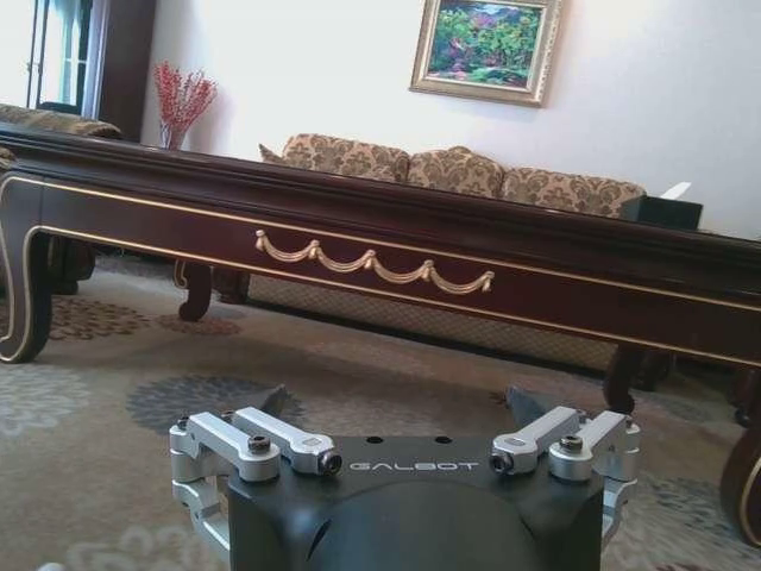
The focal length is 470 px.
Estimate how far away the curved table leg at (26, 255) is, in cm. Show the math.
Real size ≈ 39.4 cm
Opposite edges: (26, 183), (26, 361)
Size in the image = 361 - 183 = 178 px
Depth = focal length * real size / size in the image = 470 * 39.4 / 178 = 104.0 cm
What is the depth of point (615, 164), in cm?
271.0
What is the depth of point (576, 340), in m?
1.910
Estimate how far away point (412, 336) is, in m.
2.080
